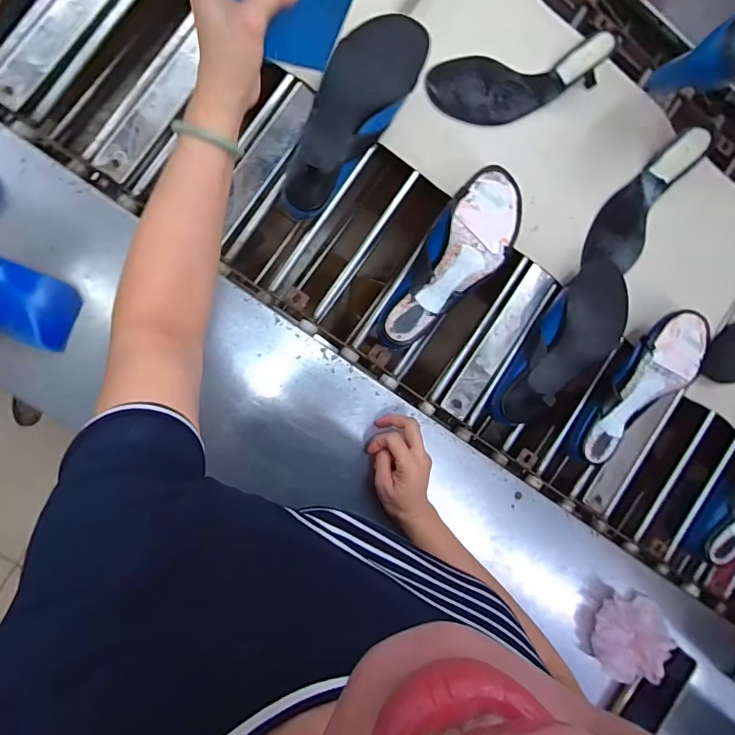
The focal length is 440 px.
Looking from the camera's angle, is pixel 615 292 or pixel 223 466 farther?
pixel 615 292

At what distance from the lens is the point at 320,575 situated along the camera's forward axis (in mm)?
303

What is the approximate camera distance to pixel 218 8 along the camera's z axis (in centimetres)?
33.7

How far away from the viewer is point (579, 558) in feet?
2.092

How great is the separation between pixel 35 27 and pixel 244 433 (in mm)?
533

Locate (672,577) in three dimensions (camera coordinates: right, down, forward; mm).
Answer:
(506, 348, 727)

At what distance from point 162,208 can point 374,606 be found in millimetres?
349

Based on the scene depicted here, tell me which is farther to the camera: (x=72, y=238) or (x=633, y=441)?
(x=633, y=441)

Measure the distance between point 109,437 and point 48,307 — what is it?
30.7 cm

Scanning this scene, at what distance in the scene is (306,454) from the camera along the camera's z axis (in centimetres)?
55.5

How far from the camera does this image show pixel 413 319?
0.567 meters

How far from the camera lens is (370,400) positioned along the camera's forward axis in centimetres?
56.5

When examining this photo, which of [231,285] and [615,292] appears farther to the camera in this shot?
[615,292]

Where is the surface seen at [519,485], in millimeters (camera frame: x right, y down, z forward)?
(210, 163, 607)

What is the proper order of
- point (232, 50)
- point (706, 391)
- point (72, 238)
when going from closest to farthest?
point (232, 50) → point (72, 238) → point (706, 391)

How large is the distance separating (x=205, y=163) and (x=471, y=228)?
1.016 feet

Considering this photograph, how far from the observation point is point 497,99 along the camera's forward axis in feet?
1.998

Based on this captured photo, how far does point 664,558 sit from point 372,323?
0.601m

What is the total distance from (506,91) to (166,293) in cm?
54.0

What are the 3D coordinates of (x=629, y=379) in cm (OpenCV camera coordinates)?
(35.8, 1.6, 60.0)

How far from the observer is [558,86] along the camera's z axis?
60.5 centimetres

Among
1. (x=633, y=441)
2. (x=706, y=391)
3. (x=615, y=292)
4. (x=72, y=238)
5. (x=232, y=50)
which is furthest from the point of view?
(x=706, y=391)

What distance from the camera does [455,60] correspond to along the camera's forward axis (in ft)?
1.954
